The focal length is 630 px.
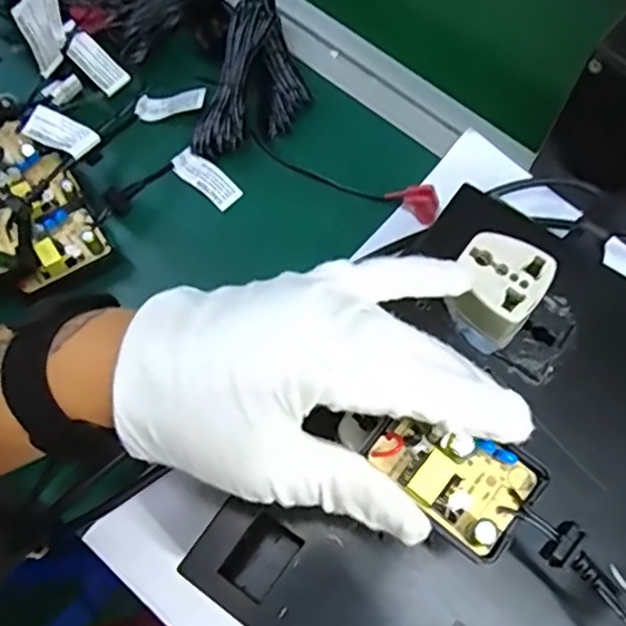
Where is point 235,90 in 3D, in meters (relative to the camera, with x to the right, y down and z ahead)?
(-0.046, -0.132, 0.386)

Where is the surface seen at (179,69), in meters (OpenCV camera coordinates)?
(-0.085, -0.155, 0.414)

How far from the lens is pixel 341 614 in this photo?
0.251 m

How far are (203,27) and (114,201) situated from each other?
5.11 inches

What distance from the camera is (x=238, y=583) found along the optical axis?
0.839 feet

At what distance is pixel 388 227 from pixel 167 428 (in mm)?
208

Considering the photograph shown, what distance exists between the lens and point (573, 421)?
55.4 centimetres

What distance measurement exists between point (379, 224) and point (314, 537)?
7.54 inches

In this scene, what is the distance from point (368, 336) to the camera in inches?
8.03

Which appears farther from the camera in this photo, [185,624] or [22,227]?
[22,227]

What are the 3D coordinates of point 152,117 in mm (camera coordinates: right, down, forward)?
(-101, -122, 408)

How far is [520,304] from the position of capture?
0.856 feet

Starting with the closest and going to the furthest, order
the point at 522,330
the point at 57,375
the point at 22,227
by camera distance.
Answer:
the point at 57,375 → the point at 522,330 → the point at 22,227

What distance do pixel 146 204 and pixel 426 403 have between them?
0.255 meters

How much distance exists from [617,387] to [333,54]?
36.6cm

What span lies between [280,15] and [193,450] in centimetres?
31.4

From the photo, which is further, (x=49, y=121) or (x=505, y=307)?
(x=49, y=121)

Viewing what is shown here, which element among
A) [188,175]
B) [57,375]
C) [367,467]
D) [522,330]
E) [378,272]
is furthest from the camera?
[188,175]

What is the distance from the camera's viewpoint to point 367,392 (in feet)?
0.646

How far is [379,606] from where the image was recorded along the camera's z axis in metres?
0.252

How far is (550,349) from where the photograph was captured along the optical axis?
28.5 cm

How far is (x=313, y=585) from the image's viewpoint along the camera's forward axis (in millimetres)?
255

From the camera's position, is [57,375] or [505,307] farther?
[505,307]
